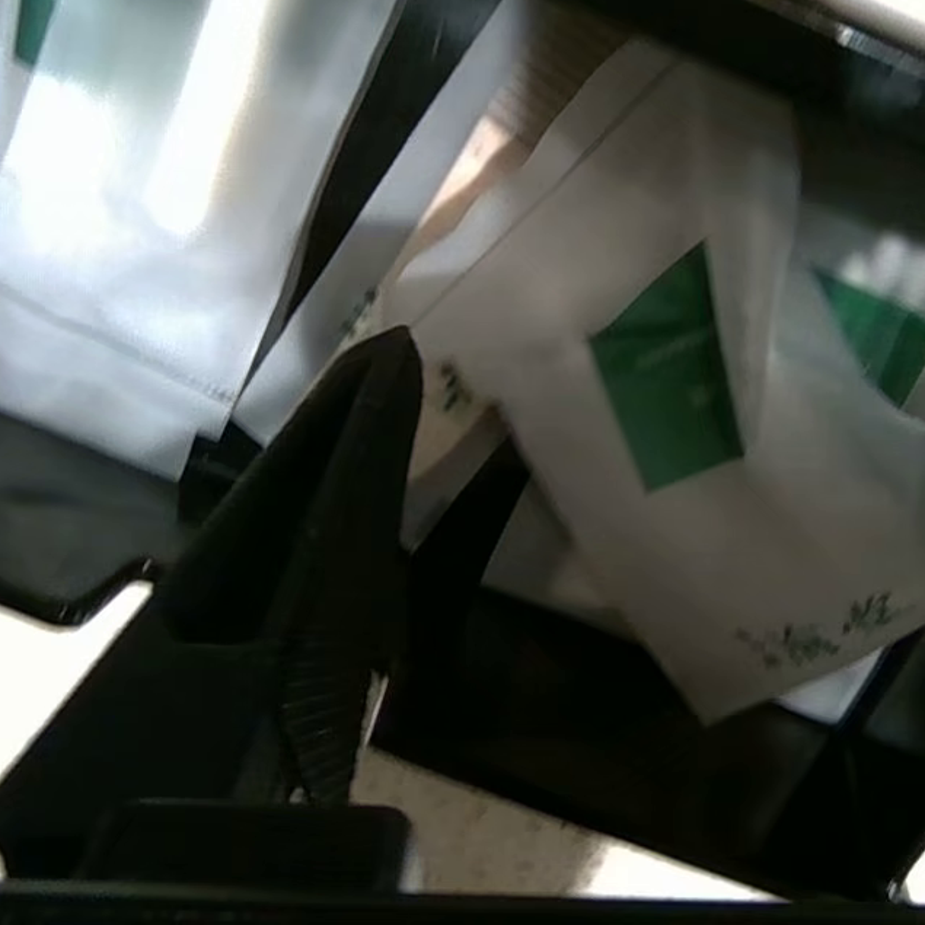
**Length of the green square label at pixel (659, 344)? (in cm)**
2.9 centimeters

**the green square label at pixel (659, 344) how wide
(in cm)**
1.8 centimeters

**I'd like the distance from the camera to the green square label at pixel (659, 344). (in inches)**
5.5 inches

